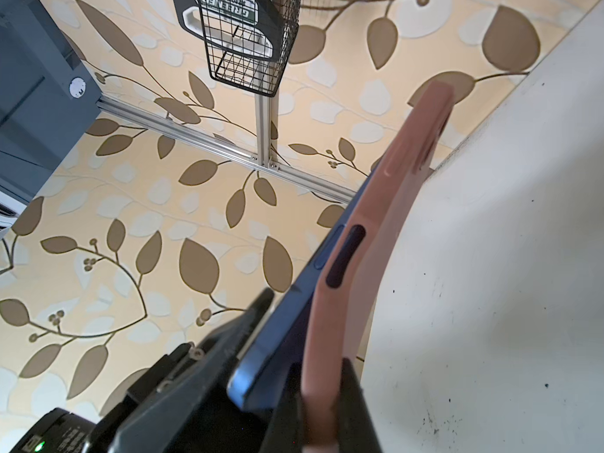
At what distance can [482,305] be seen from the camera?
13.64 inches

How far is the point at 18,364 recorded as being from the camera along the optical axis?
70.6 cm

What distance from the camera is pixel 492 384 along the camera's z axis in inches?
11.68

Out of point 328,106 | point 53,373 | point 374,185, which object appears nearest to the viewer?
point 374,185

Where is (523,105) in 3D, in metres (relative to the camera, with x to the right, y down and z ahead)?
(0.306, -0.157, 0.379)

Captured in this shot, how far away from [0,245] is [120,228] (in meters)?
0.266

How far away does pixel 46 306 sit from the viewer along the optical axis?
746mm

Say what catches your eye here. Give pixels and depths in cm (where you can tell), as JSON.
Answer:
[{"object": "blue-edged phone", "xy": [289, 318]}, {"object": "pink phone case", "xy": [348, 273], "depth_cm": 8.9}]

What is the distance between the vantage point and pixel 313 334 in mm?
83

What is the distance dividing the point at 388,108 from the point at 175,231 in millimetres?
631

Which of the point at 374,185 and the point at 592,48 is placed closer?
the point at 374,185

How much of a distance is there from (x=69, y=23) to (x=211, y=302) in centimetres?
69.9

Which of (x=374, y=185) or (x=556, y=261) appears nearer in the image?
(x=374, y=185)

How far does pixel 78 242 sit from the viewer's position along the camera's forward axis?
80.1 cm

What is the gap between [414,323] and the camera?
509 millimetres

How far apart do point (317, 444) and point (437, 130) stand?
0.114 m

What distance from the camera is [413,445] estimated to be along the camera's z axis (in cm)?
40.2

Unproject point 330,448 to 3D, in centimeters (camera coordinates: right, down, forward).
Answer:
(0.7, 5.0, 7.3)
